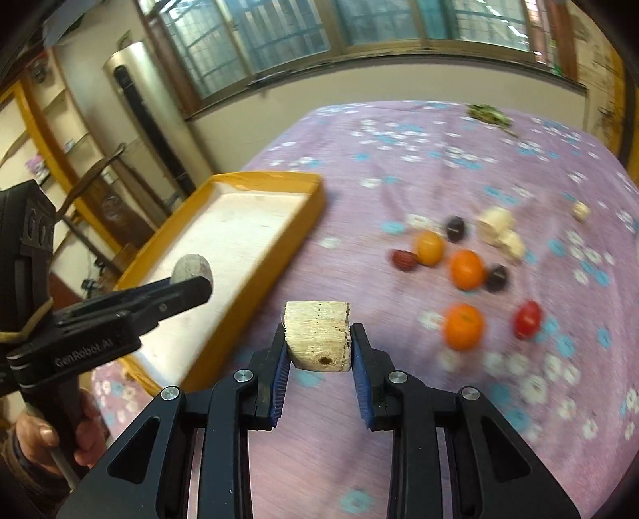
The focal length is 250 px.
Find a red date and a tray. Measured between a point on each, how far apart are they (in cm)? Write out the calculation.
Red date: at (403, 260), depth: about 21.5 cm
Tray: at (224, 255), depth: about 31.1 cm
Difference across the image: about 20.3 cm
Depth difference = 31.1 - 21.5 = 9.6 cm
Straight-line distance = sqrt(difference across the image^2 + depth difference^2) = sqrt(20.3^2 + 9.6^2) = 22.5 cm
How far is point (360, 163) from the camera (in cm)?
36.8
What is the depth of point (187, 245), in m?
0.351
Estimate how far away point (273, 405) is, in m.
0.069
